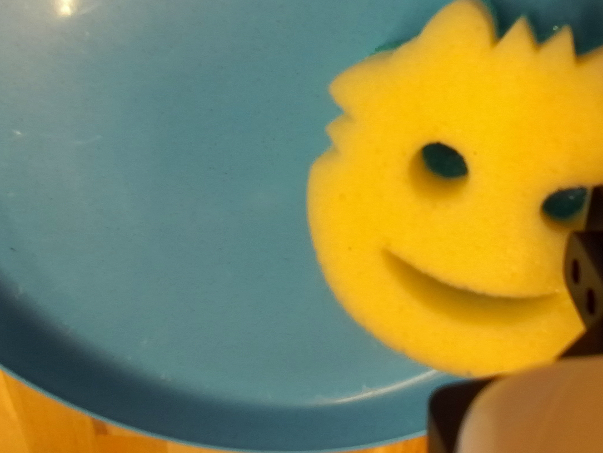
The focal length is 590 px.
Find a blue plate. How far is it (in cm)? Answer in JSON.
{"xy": [140, 220], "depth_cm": 21.5}
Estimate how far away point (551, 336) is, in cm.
16.9
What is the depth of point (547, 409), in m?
0.072
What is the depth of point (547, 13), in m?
0.168
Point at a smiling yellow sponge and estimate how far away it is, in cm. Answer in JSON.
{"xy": [462, 241], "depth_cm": 16.3}
